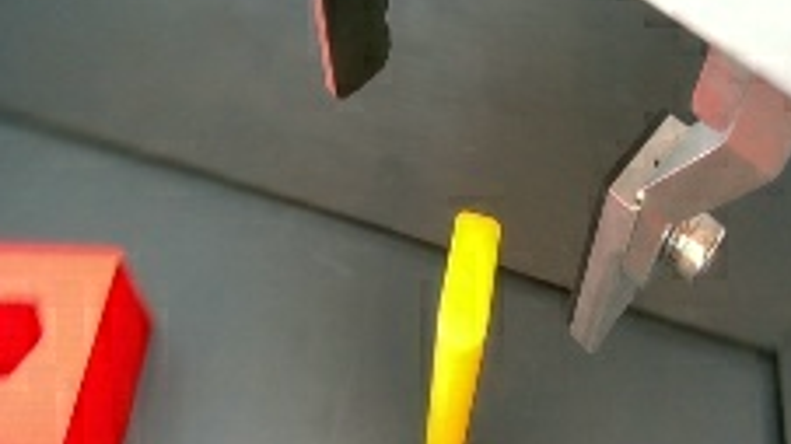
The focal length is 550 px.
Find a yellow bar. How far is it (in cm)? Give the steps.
Position in the image: (463, 309)
Endpoints: (434, 373), (472, 378)
Size in the image = sqrt((472 - 434)^2 + (378 - 373)^2) = 38 px
Physical size ≈ 1.2 cm
Distance from the camera = focal length * physical size / size in the image = 550 * 1.2 / 38 = 17.4 cm
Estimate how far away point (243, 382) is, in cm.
31.6
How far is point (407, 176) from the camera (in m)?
0.353
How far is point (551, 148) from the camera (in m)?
0.335
